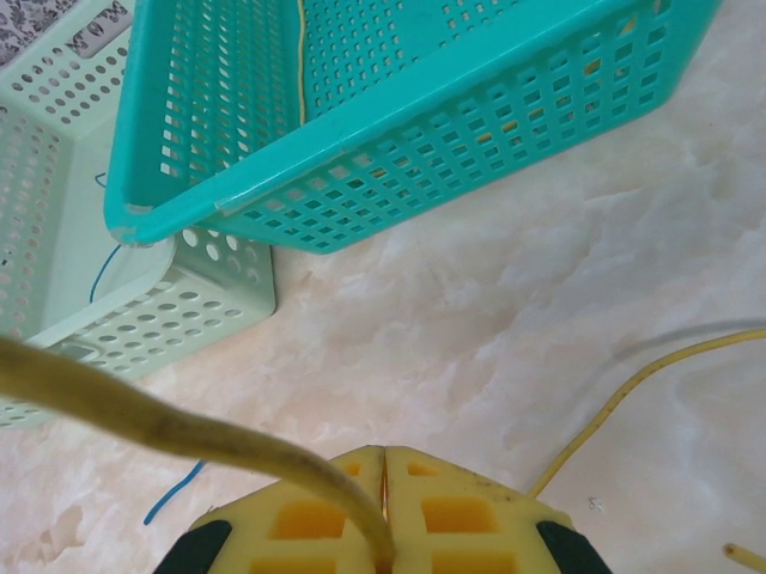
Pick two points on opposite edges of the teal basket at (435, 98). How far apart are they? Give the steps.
Real size ≈ 22.2 cm
Edge pixels: (117, 126), (616, 126)
Apparent size = 616 - 117 = 499 px
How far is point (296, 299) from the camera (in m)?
0.266
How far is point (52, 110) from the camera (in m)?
0.459
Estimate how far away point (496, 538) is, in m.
0.061
